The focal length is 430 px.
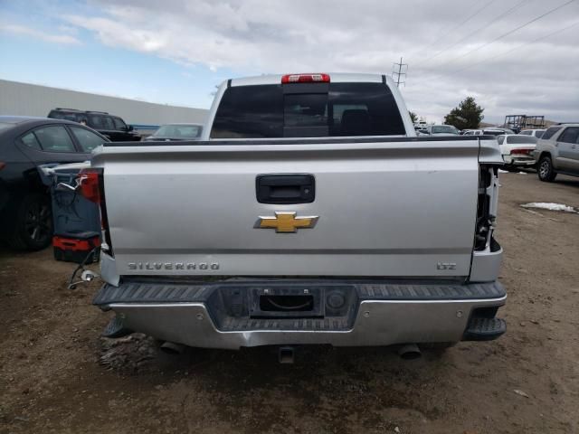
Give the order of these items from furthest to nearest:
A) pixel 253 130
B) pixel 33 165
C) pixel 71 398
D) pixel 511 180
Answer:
pixel 511 180 > pixel 33 165 > pixel 253 130 > pixel 71 398

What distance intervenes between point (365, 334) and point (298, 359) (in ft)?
3.75

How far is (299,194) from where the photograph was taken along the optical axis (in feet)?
7.68

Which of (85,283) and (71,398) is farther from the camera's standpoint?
(85,283)

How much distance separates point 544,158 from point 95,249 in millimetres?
15489

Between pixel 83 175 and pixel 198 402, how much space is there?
160cm

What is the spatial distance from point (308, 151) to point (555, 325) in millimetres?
3267

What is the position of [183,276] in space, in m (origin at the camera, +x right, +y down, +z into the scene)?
(-0.62, 0.35, 2.52)

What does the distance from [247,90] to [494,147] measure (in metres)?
2.31

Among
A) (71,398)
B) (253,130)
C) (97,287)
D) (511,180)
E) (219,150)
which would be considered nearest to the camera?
(219,150)

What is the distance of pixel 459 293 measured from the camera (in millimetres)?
2336

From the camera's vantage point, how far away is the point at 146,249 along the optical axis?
8.05 ft

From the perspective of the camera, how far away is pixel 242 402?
2820 mm

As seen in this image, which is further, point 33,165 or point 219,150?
point 33,165

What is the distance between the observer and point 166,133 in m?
14.9

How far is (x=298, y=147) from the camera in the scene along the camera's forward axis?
234 cm

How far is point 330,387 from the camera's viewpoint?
299 cm

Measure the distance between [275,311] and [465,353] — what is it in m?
1.90

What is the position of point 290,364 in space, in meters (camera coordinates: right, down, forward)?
(0.01, 1.12, 3.27)

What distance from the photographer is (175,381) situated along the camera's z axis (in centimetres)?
306

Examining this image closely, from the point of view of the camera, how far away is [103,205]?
2.45 m

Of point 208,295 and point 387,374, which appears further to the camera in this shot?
point 387,374

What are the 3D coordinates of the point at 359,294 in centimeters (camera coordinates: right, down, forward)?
(38, 42, 236)
